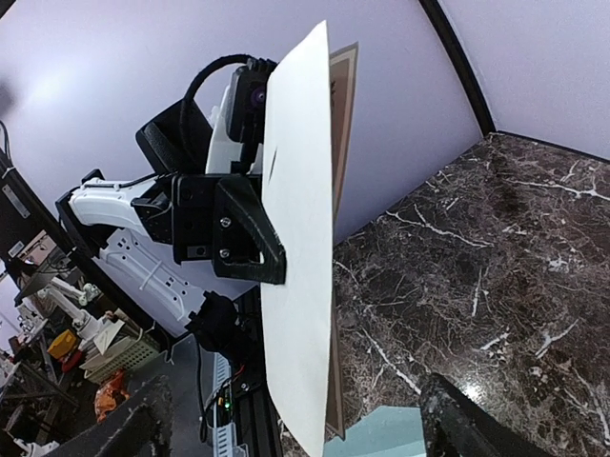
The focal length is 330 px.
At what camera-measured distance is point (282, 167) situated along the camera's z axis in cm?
15.6

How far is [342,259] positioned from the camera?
67.2 centimetres

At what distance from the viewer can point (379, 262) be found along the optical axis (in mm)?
591

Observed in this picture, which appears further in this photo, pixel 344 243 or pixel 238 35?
pixel 344 243

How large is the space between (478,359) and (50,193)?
2.838 feet

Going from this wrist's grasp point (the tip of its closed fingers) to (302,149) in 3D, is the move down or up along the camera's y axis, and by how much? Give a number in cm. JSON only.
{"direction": "up", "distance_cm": 8.5}

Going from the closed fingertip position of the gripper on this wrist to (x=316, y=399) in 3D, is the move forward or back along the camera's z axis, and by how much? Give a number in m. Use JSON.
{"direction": "forward", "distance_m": 0.032}

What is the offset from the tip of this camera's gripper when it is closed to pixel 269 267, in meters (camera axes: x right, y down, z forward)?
(-0.014, -0.033, 0.069)

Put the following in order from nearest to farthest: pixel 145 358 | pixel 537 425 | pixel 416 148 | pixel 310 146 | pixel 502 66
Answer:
pixel 310 146
pixel 537 425
pixel 502 66
pixel 416 148
pixel 145 358

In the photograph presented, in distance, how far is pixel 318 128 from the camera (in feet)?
0.39

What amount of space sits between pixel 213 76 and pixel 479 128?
0.67 m

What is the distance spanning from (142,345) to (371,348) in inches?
24.39

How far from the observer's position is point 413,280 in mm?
506

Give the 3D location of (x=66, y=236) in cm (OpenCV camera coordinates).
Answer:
(-54.6, 1.7, 64.5)

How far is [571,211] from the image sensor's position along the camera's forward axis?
38.2cm

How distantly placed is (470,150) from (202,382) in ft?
2.58

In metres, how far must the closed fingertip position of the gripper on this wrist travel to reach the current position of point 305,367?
0.04

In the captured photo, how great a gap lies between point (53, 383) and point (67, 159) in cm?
322.4

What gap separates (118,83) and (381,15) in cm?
58.0

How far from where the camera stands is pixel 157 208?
317 millimetres

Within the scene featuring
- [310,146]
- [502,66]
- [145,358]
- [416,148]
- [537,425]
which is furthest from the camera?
[145,358]

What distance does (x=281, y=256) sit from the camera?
6.29 inches

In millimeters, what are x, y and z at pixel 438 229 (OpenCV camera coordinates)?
(260, 1, 557)

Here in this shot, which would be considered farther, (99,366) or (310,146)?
(99,366)

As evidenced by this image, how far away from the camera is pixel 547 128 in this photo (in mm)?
523

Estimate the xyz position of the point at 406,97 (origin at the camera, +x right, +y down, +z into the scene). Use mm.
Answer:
(252, -301, 677)
